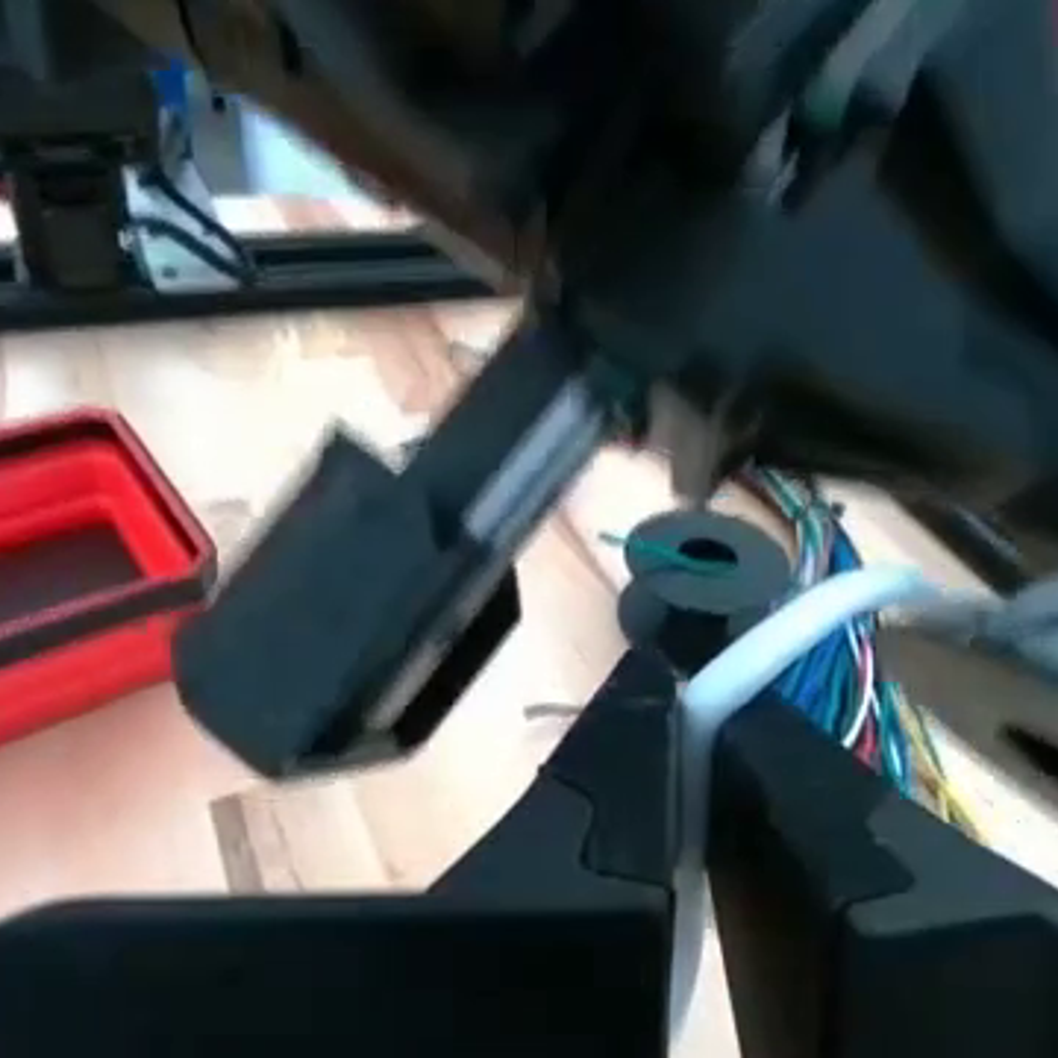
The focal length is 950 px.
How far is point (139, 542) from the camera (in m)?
0.368
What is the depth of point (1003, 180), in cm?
10.6
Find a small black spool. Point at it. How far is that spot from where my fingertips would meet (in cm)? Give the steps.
Where the fingertips would meet: at (691, 695), depth ≈ 10.9 cm
Small black spool: at (700, 592), depth ≈ 36.8 cm
Forward = object depth - fingertip depth = 36.8 - 10.9 = 25.9 cm
Right of the fingertips ≈ 2.9 cm
Down from the fingertips ≈ 0.4 cm
Distance = sqrt(forward^2 + right^2 + down^2) = sqrt(25.9^2 + 2.9^2 + 0.4^2) = 26.1 cm
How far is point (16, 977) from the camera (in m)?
0.034
